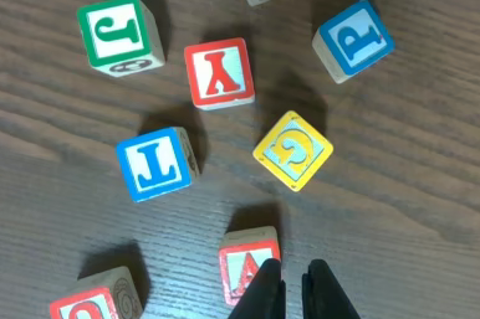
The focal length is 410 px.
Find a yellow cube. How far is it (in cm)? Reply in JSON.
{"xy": [292, 152], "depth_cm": 20.0}
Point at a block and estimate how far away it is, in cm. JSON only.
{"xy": [353, 41], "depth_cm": 20.2}
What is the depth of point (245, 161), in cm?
22.9
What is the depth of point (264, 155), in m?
0.199
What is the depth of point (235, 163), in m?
0.229
